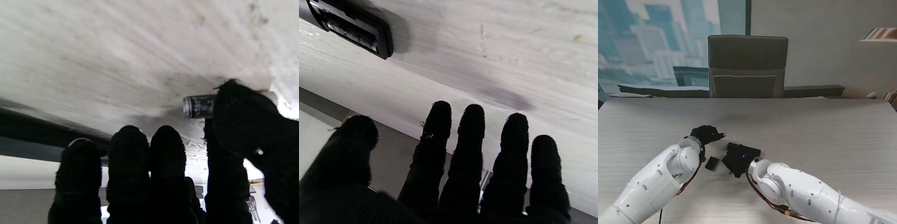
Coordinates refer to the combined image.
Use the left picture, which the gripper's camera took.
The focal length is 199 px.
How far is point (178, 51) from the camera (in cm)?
6.2
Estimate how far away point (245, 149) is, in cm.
6.4
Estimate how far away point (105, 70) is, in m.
0.068
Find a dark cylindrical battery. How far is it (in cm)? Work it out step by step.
Pixel: (198, 106)
Edges: (199, 95), (199, 118)
Size in the image = 118 - 95 = 23 px
Physical size: about 1.0 cm
Distance = focal length * physical size / size in the image = 199 * 1.0 / 23 = 8.7 cm
